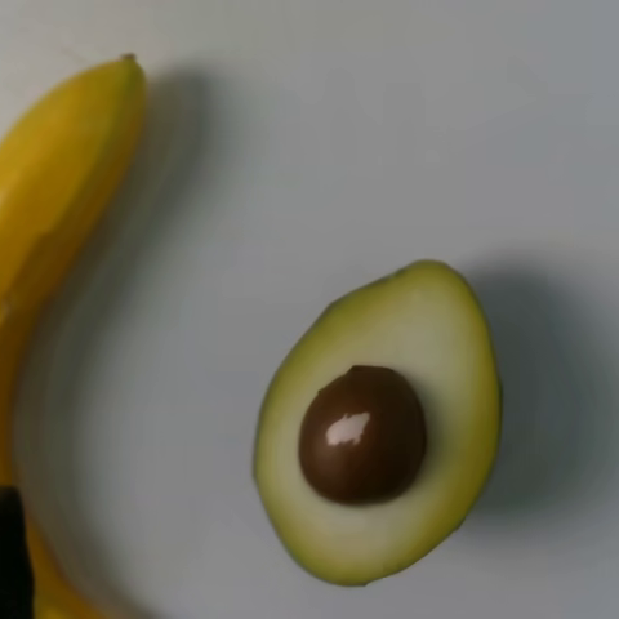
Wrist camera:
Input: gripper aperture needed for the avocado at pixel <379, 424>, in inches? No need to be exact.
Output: 3 inches
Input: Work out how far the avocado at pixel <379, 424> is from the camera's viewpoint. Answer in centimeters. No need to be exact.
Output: 20 centimeters
